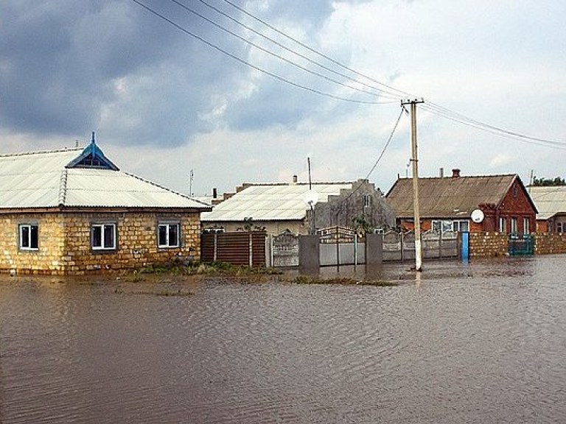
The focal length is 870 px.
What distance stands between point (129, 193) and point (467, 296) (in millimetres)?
16133

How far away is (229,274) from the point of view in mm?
33281

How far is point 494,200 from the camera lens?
202 feet

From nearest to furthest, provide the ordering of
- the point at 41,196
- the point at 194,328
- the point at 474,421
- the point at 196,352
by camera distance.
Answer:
the point at 474,421 < the point at 196,352 < the point at 194,328 < the point at 41,196

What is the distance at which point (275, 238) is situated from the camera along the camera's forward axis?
37.7 metres

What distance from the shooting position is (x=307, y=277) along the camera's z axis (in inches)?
1238

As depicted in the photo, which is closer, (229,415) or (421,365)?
(229,415)

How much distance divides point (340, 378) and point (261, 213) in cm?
3620

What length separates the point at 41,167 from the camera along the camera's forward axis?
121 ft

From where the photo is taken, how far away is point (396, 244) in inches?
1741

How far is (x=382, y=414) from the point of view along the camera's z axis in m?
9.84

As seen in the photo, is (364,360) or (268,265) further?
(268,265)

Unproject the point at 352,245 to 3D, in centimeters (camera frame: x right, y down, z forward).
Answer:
(327, 157, 4097)

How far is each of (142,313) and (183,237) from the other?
15748mm

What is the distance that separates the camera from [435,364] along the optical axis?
42.3ft

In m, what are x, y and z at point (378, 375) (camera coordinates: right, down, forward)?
(1.33, 2.28, 12.18)

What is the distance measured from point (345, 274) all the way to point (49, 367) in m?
21.2

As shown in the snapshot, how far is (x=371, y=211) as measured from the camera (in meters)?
50.8

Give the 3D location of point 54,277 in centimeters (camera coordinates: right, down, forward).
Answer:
(-819, 234, 3136)

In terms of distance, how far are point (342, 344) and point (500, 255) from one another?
1571 inches

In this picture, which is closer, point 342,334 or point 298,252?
point 342,334

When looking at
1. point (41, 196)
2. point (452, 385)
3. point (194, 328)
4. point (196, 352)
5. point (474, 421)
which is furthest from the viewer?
point (41, 196)

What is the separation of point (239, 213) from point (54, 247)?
1854cm
